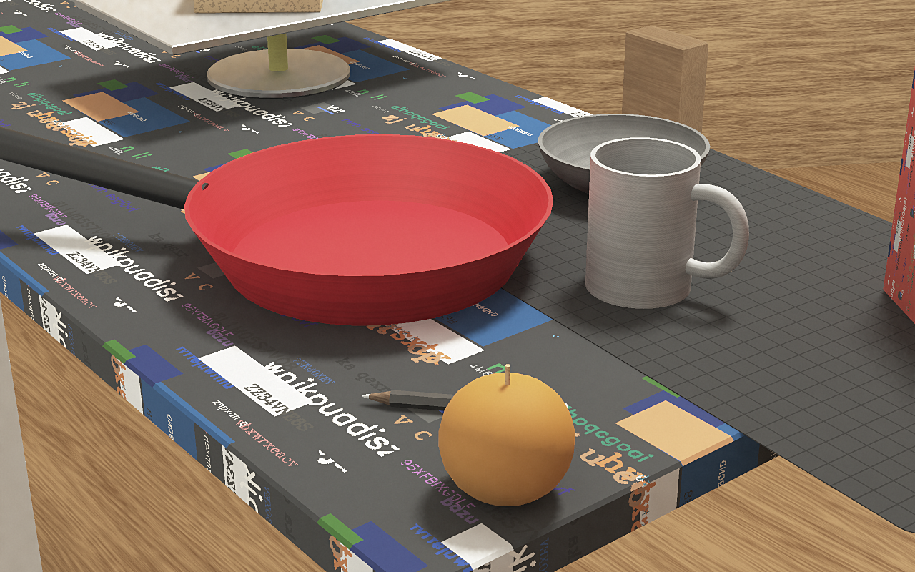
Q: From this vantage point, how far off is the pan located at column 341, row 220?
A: 1017 millimetres
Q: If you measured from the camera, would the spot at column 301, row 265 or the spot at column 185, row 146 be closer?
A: The spot at column 301, row 265
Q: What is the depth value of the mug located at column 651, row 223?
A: 877 millimetres
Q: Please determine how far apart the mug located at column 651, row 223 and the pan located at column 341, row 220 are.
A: 244 millimetres
